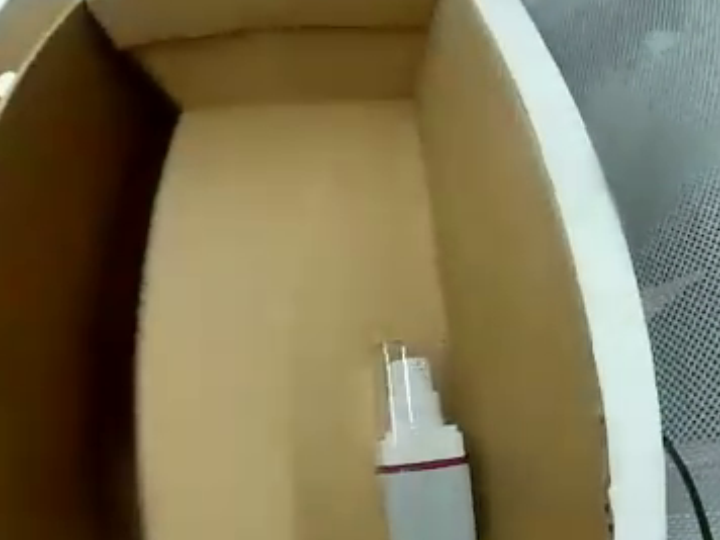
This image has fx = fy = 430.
- farther from lens, the point at [96, 211] or the point at [43, 328]: The point at [96, 211]
- camera-nearest of the point at [280, 391] and the point at [419, 130]: The point at [280, 391]
- closer: the point at [431, 352] or the point at [664, 134]: The point at [431, 352]
- the point at [122, 484] range from camera: 12.8 centimeters
- the point at [122, 484] to the point at [419, 130] straight line: 20.4 centimeters
